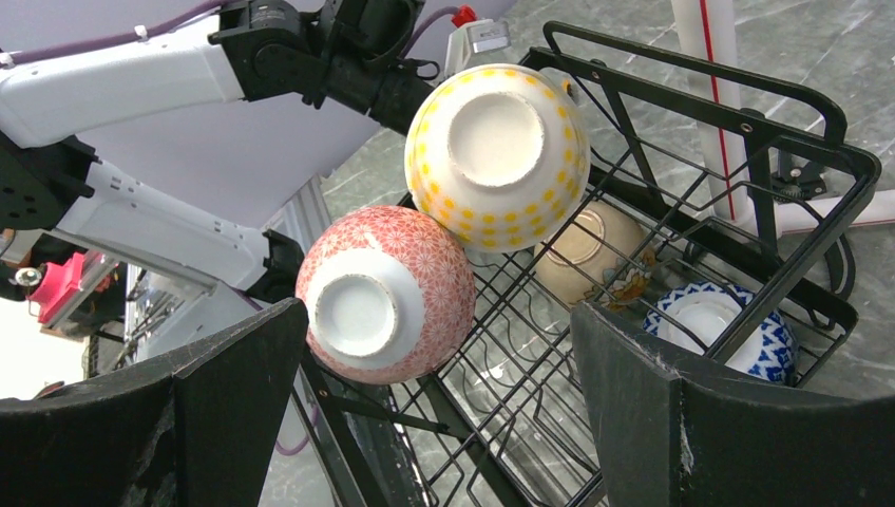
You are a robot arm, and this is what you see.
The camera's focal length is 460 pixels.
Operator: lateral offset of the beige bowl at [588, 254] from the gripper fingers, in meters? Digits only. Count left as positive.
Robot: -0.121
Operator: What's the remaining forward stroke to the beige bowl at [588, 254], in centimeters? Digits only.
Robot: 17.5
